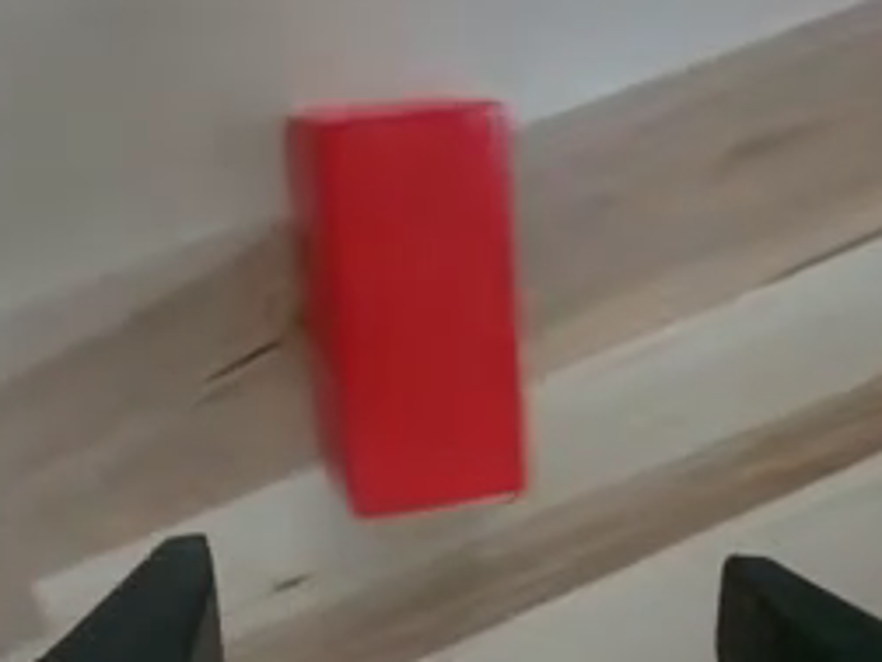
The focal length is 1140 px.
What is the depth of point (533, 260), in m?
0.204
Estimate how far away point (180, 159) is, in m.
0.182
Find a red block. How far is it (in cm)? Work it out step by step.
Position in the image: (400, 166)
Edges: (395, 107), (424, 505)
Apparent span = sqrt((424 - 395)^2 + (505 - 107)^2) = 399 px
Actual span: about 6.1 cm
Distance from the camera = focal length * actual span / apparent span = 1140 * 6.1 / 399 = 17.4 cm
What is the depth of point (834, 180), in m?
0.216
